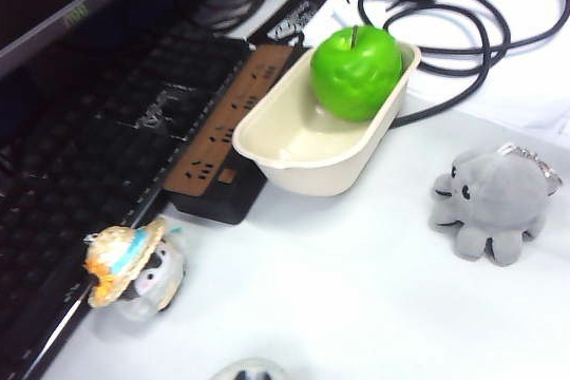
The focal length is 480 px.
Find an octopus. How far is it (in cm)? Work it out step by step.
Location: (492, 203)
Edge pixels: (454, 248), (531, 151)
Span in pixels = √((531 - 454)² + (248 - 151)²) = 124 px
Real span ≈ 8.3 cm
Distance from the camera = focal length × real span / span in pixels = 480 × 8.3 / 124 = 32.1 cm
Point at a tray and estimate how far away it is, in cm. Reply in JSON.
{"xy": [302, 150], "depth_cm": 43.0}
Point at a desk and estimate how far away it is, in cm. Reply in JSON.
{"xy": [355, 325], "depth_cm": 32.2}
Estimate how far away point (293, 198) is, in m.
0.41
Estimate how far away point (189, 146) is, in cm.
43.2
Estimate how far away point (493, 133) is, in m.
0.40
